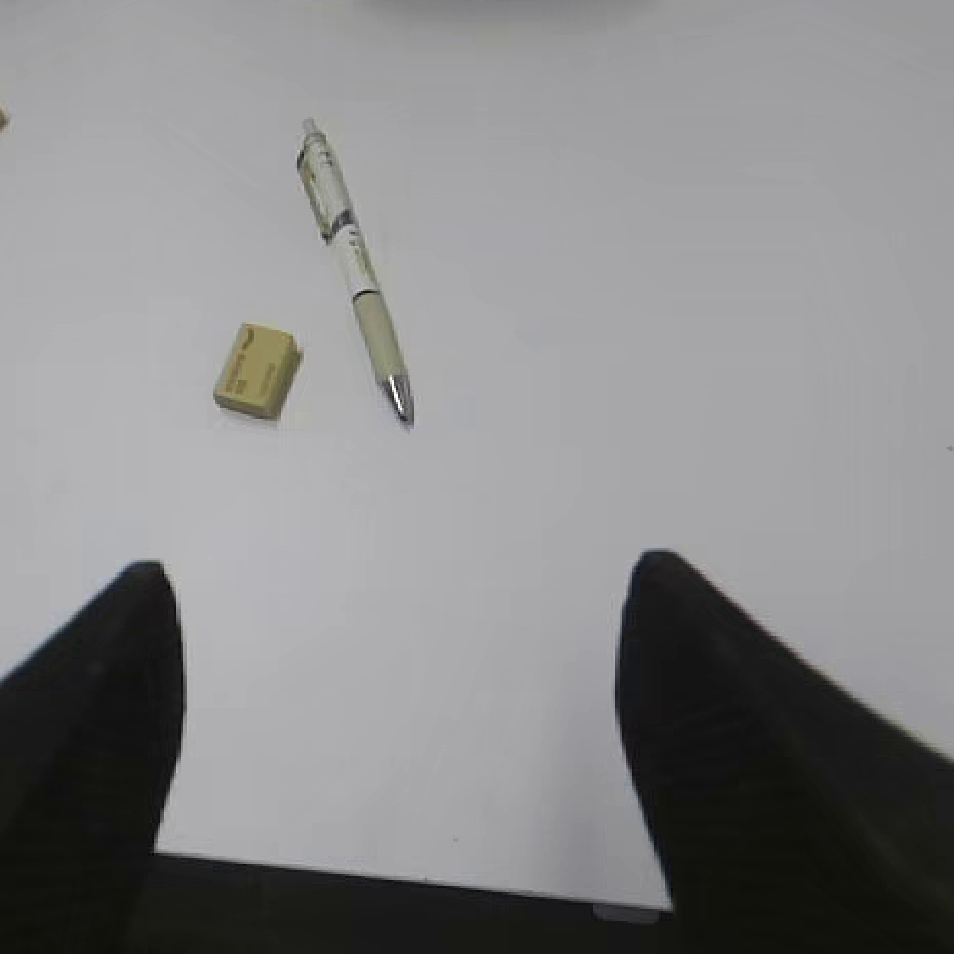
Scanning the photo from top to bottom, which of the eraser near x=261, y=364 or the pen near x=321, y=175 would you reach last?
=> The eraser
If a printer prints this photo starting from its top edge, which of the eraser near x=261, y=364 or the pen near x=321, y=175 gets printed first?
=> The pen
